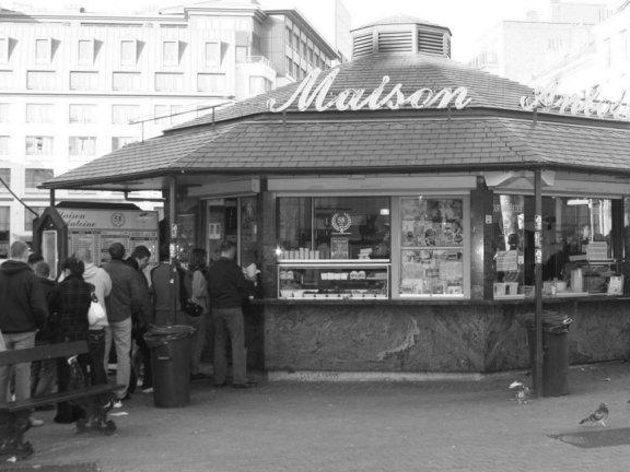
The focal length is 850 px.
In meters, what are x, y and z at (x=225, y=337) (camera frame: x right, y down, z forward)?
(-1.19, 1.35, 11.35)

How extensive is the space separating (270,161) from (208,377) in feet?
10.9

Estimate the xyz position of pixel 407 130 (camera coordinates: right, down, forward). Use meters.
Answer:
(1.26, -1.44, 11.65)

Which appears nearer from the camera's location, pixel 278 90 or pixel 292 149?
pixel 292 149

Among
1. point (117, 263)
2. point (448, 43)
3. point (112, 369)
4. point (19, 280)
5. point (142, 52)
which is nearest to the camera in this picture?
point (19, 280)

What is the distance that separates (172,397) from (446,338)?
375 cm

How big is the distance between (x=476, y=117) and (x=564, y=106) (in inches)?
66.9

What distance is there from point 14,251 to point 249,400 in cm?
328

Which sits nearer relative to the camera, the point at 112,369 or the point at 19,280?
the point at 19,280

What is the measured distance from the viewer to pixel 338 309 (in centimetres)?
1142

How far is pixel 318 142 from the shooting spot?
37.9 feet

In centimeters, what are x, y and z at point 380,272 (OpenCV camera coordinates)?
(90, 50, 1174)

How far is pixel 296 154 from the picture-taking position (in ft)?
36.9

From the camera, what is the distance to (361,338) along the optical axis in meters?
11.4

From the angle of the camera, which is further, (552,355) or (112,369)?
(112,369)

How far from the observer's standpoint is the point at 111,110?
7456 cm

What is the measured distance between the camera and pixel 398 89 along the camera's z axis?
38.8 feet

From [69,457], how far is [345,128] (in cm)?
616

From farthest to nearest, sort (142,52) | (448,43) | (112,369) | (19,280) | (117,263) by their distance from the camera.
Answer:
1. (142,52)
2. (448,43)
3. (112,369)
4. (117,263)
5. (19,280)

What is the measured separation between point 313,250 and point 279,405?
276 cm

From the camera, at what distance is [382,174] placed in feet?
37.0

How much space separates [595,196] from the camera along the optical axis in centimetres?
1297

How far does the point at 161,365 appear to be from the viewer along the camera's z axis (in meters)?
9.76
